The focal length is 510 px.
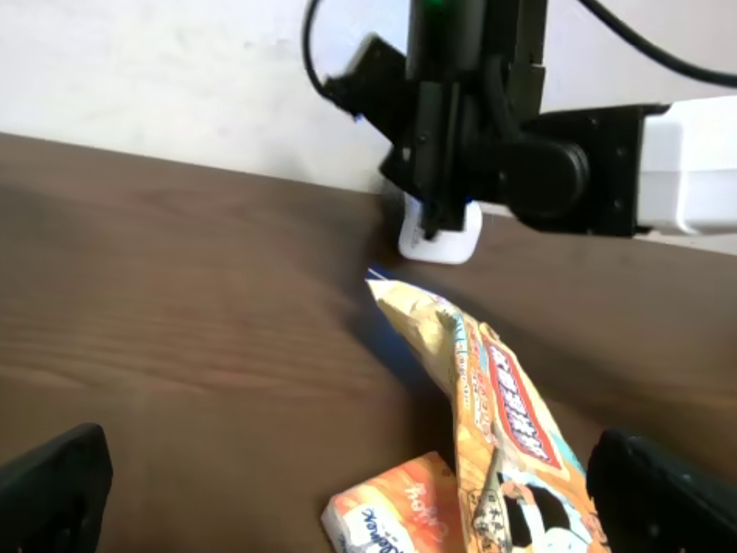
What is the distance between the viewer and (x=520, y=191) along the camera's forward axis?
0.25 meters

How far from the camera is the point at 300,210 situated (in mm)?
545

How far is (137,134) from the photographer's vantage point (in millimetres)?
531

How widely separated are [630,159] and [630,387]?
0.956ft

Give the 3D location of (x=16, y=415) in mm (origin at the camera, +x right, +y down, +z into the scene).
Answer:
(-186, 73, 256)

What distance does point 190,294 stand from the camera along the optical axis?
1.239 feet

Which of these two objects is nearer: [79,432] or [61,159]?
[79,432]

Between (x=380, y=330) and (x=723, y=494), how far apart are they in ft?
1.14

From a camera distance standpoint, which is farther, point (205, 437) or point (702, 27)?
point (702, 27)

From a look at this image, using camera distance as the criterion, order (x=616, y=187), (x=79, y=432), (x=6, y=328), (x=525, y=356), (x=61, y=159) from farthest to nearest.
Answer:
(x=61, y=159) → (x=525, y=356) → (x=6, y=328) → (x=616, y=187) → (x=79, y=432)

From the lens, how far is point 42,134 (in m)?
0.51

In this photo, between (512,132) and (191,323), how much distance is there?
24.5 cm

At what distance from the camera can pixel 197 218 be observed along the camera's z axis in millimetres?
469

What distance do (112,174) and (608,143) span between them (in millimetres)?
449

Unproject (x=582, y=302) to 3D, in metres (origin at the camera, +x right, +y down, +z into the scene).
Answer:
(0.234, 0.028, 0.563)

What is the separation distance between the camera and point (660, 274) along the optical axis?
2.288ft

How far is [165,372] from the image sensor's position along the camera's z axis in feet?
1.02

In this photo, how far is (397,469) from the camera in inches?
10.92

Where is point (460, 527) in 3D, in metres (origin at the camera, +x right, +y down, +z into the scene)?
(0.047, 0.129, 0.261)

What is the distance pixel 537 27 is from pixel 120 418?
0.988 ft

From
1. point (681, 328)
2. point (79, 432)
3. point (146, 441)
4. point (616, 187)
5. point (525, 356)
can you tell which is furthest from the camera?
point (681, 328)

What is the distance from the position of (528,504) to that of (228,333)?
0.22 m

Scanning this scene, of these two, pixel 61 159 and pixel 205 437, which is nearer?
pixel 205 437
